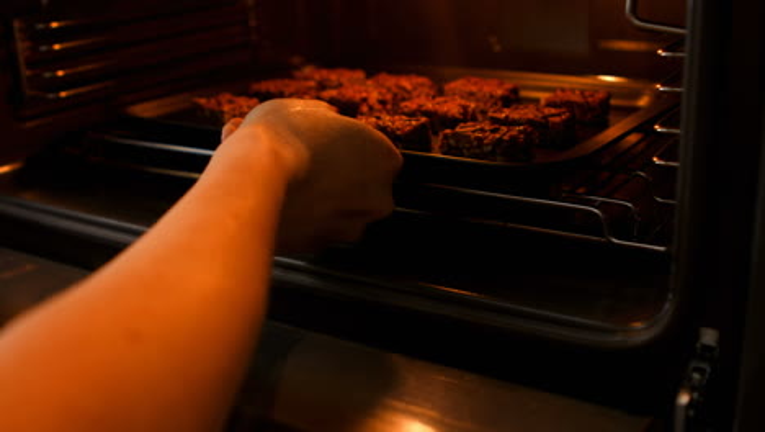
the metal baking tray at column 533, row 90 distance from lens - 114.3 cm
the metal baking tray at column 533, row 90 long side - 46.0 cm
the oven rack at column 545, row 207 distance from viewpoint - 82.9 cm
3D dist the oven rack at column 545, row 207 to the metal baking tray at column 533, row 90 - 33.3 cm
